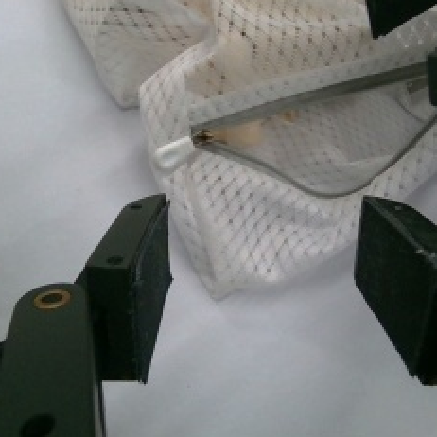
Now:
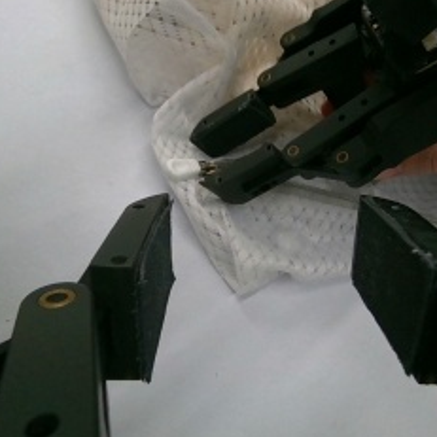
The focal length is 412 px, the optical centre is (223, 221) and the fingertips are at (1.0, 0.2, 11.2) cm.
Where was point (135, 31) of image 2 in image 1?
[102, 28]
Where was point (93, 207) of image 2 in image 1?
[61, 215]
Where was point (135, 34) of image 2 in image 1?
[103, 32]
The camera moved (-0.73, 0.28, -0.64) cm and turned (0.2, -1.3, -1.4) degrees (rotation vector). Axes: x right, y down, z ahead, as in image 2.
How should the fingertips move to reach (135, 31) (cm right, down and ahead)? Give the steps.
In image 1: (102, 28)
Lens distortion: small
Without the rotation = (102, 28) rotated by (-0.2, 1.3, 1.4) degrees = (117, 28)
Disparity in x = 117 - 135 = -18 px
Pixels from centre = 117 - 223 = -106 px
Depth = (focal length * move right - pixels from centre * move ahead) / disparity = (412 * (-0.73) - (-106) * (-0.64)) / (-18) = (-300.76 - 67.84) / (-18) = -368.6 / (-18) = 20.5 cm
Right of the camera = (x - centre x) * depth / focal length = (135 - 223) * 20.5 / 412 = -4.4 cm
Down from the camera = (y - centre y) * depth / focal length = (31 - 221) * 20.5 / 412 = -9.5 cm
Offset = (right, down, depth) - fingertips = (-4.4, -9.5, 20.5) - (1.0, 0.2, 11.2) = (-5.4, -9.7, 9.3) cm
Would the fingertips close on that exact spot? no
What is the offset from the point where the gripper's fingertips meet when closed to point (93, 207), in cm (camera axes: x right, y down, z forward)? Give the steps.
In image 1: (61, 215)
Lens distortion: small
Without the rotation = (61, 215) rotated by (-0.2, 1.3, 1.4) degrees = (72, 213)
Disparity in x = 72 - 93 = -21 px
Pixels from centre = 72 - 223 = -151 px
Depth = (focal length * move right - pixels from centre * move ahead) / disparity = (412 * (-0.73) - (-151) * (-0.64)) / (-21) = (-300.76 - 96.64) / (-21) = -397.4 / (-21) = 18.9 cm
Right of the camera = (x - centre x) * depth / focal length = (93 - 223) * 18.9 / 412 = -6.0 cm
Down from the camera = (y - centre y) * depth / focal length = (207 - 221) * 18.9 / 412 = -0.6 cm
Offset = (right, down, depth) - fingertips = (-6.0, -0.6, 18.9) - (1.0, 0.2, 11.2) = (-7.0, -0.8, 7.7) cm
Would the fingertips close on that exact spot? no
